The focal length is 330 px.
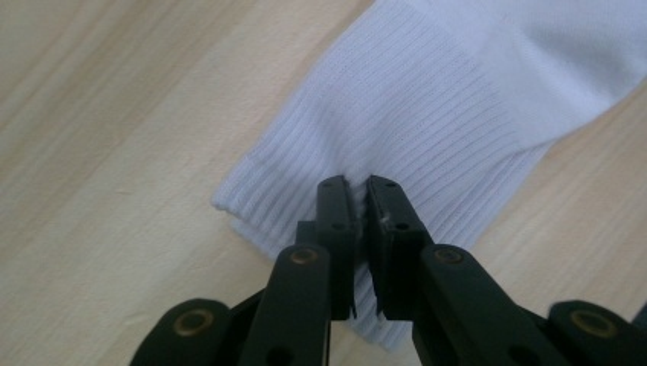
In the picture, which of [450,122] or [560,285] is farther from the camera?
[560,285]

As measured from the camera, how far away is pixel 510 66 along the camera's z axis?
0.111 m

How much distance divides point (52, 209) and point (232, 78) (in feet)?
0.248

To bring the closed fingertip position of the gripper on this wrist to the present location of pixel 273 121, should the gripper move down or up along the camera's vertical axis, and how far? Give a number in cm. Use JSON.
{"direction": "up", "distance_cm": 2.8}

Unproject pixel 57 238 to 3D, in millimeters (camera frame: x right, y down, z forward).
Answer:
(-90, 19, 111)

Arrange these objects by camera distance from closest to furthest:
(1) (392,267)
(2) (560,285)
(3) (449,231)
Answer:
(1) (392,267), (3) (449,231), (2) (560,285)

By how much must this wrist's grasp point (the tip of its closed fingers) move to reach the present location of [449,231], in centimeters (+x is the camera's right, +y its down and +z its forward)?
(3.1, 0.8, -0.6)

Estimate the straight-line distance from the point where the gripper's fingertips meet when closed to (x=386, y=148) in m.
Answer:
0.023

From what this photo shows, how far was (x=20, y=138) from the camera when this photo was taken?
110 millimetres

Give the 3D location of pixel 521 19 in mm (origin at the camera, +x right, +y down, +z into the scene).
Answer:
(67, -56, 111)

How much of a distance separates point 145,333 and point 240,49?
10.5cm

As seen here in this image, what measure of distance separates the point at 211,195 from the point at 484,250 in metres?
0.102

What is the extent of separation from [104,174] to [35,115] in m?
0.030

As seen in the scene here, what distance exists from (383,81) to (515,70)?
4.6 cm

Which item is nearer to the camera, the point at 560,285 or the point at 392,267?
the point at 392,267

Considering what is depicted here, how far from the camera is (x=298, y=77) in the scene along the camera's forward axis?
117mm

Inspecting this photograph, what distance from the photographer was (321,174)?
0.103 meters

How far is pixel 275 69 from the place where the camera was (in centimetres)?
11.9

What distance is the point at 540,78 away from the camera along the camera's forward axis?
0.368 ft

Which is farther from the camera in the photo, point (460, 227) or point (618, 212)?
point (618, 212)

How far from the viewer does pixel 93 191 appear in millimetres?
113

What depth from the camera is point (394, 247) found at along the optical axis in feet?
0.244

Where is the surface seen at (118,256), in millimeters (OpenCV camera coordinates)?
(-71, 25, 113)

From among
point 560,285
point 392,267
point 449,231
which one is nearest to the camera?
point 392,267

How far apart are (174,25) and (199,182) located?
5.6 cm

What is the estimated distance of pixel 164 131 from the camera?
0.115 metres

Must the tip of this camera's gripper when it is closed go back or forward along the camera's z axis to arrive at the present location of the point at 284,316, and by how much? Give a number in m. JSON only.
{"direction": "back", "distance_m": 0.059}
